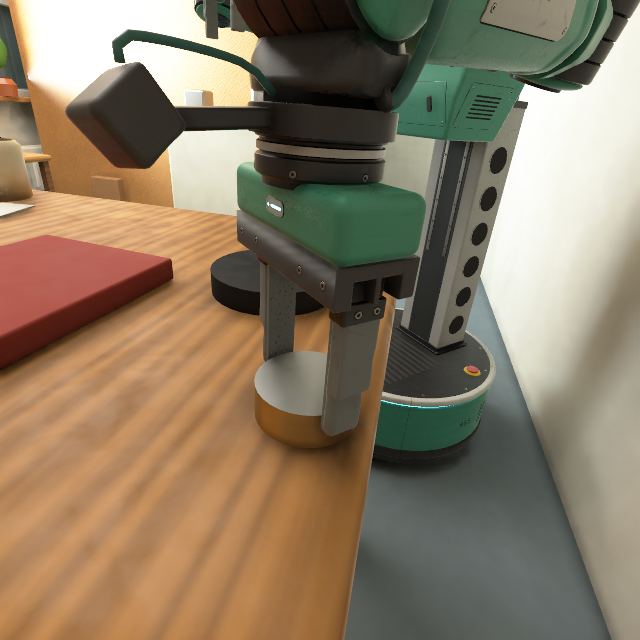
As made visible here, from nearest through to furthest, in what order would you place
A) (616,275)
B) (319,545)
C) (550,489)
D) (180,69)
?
(319,545)
(616,275)
(550,489)
(180,69)

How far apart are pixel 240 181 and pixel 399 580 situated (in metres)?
0.970

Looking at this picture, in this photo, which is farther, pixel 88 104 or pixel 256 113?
pixel 256 113

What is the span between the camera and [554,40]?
269 mm

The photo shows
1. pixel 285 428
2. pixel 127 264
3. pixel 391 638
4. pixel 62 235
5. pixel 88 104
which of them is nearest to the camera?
pixel 88 104

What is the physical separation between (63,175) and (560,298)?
426.7 centimetres

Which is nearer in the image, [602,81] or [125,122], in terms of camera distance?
[125,122]

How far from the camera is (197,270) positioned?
48.0 centimetres

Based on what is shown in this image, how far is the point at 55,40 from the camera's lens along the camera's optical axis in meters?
3.254

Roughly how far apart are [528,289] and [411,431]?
0.990 m

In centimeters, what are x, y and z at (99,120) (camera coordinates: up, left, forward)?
(6.0, 6.6, 11.9)

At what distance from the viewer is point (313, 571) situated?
0.573 feet

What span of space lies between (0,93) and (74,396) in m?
4.386

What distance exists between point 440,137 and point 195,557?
3.011 ft

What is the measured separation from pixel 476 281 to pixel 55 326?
1130 mm

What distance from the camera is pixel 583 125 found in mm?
1417

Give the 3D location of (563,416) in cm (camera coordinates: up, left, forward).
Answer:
(-29.0, -73.1, 119.4)

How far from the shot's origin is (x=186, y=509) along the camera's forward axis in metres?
0.197

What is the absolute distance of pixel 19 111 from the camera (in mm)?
3672

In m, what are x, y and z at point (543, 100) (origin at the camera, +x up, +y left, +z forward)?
(1.082, -1.102, 1.959)

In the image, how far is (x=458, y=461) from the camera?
4.014 feet

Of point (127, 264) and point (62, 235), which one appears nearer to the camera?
point (127, 264)

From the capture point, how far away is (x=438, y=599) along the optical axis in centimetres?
86.5
